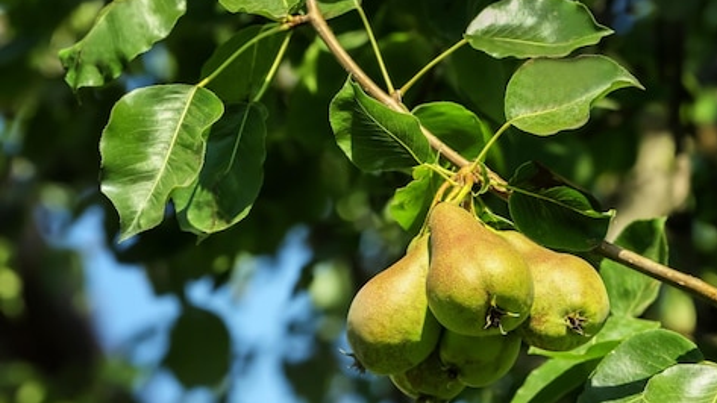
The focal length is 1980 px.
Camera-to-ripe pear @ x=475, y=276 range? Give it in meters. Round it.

approx. 0.92 m

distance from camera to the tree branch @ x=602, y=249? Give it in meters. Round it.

approx. 1.00 m

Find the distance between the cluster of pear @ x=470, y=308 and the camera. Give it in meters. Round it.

approx. 0.93 m

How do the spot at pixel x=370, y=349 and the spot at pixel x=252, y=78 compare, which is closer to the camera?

the spot at pixel x=370, y=349

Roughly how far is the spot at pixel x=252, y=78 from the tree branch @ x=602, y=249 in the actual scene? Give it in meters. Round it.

approx. 0.26 m

